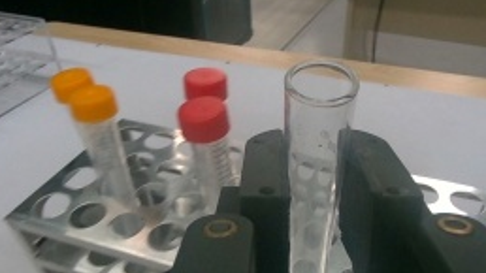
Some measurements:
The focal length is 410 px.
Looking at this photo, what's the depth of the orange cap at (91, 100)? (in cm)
I'd say 19.0 cm.

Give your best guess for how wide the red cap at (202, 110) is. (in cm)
roughly 1.9 cm

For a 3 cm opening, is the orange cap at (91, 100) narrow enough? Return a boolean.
True

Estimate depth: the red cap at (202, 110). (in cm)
That's 16.7 cm.

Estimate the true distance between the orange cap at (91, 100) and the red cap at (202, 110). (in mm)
~62 mm

